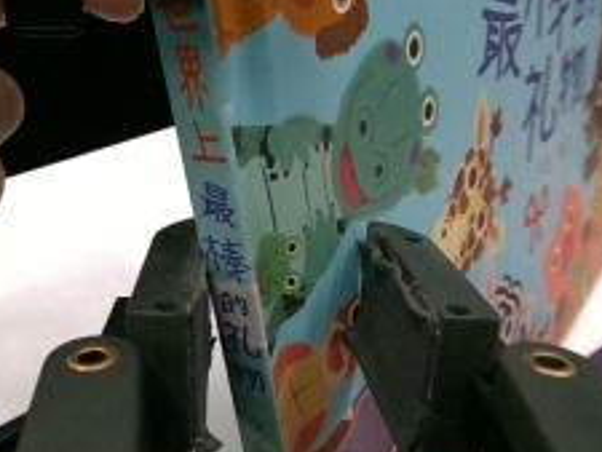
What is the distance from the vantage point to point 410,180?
12.0cm

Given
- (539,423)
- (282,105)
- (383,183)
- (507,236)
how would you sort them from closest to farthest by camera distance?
(539,423) < (282,105) < (383,183) < (507,236)

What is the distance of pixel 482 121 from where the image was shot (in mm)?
157

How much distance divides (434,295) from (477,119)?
0.087 metres

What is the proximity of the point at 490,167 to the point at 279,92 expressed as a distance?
0.101m

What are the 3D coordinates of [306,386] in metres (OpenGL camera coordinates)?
(0.001, -0.026, -0.094)

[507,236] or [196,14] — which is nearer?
[196,14]

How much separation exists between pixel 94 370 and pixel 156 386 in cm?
1.0

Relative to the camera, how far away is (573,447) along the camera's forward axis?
5.8 centimetres

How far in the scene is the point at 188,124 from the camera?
0.077 m

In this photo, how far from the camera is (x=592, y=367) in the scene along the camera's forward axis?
0.071 meters

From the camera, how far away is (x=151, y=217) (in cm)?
36.4

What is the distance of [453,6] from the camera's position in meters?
0.124

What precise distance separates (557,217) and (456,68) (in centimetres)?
12.1

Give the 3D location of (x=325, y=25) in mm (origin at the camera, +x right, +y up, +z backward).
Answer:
(3, 29, -87)

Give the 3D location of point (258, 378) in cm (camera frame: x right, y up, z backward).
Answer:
(-0.7, -2.3, -8.8)

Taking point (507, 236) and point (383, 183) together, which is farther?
point (507, 236)

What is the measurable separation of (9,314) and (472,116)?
0.251m

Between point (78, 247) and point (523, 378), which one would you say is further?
point (78, 247)

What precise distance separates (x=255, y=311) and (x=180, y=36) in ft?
0.132

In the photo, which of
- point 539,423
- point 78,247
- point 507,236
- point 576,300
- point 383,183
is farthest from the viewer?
point 78,247

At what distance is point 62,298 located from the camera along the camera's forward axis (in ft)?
0.983

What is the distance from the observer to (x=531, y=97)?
0.612 feet
